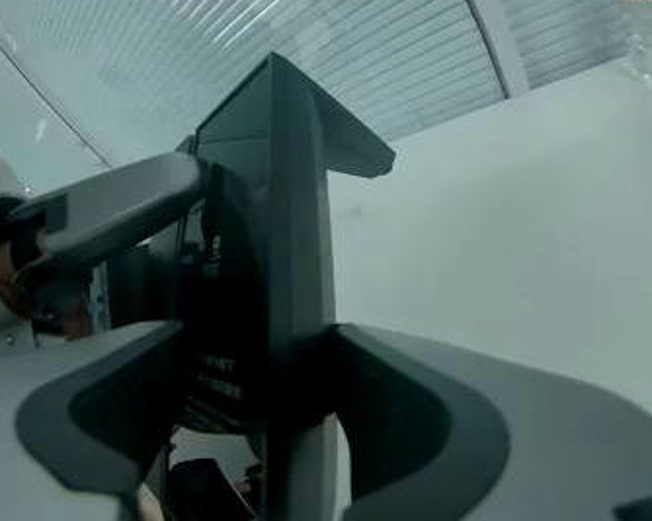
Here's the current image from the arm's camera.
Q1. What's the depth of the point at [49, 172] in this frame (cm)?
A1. 95.5

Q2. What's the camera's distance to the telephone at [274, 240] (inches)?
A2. 4.1

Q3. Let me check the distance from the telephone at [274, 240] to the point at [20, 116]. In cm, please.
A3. 140.7

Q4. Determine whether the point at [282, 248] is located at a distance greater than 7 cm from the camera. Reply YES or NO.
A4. YES

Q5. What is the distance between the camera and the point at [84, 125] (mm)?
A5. 672

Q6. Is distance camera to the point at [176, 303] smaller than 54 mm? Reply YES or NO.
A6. NO

